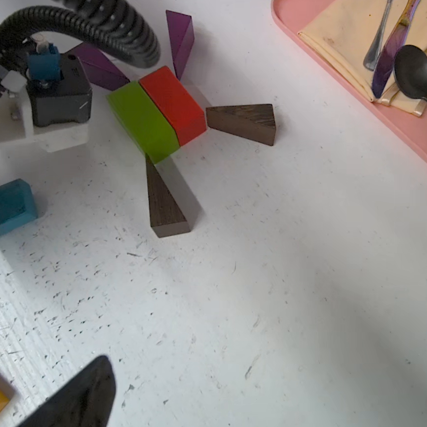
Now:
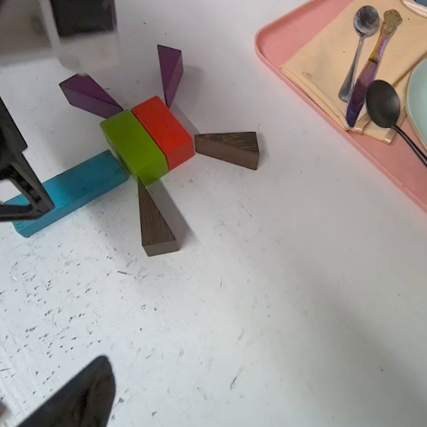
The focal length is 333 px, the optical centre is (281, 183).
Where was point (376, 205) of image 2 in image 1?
[404, 184]
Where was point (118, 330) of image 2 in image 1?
[128, 315]
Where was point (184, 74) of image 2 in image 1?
[195, 42]
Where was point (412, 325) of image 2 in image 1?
out of view
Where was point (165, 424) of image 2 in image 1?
[176, 413]
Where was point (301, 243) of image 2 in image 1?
[321, 225]
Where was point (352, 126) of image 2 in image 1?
[378, 97]
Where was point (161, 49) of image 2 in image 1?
[170, 14]
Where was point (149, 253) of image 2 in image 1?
[159, 234]
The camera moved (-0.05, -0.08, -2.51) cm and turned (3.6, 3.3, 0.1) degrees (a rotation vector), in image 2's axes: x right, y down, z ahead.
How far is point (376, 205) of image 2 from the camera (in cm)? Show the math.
Match in image 1: (404, 184)
Lens distortion: small
Corrected for the turn = (404, 184) rotated by (-3.6, -3.3, -0.1) degrees = (383, 205)
Disparity in x = 383 - 376 = 7 px, too small to triangulate
Depth by eye ≈ 35.1 cm
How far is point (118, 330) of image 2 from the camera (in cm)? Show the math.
Match in image 1: (128, 315)
Lens distortion: small, but non-square pixels can throw off triangulation
Depth by eye ≈ 25.9 cm
